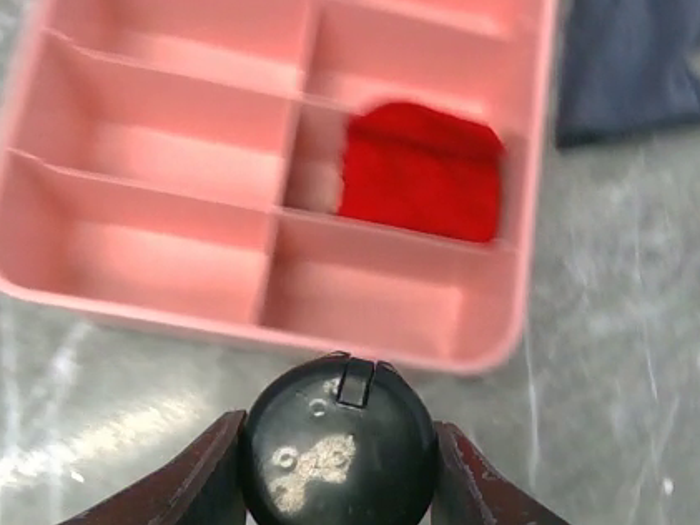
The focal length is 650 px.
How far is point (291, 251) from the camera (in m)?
0.35
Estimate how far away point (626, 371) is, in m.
0.38
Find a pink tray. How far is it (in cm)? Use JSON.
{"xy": [160, 190], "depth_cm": 29.4}
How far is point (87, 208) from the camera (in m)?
0.33
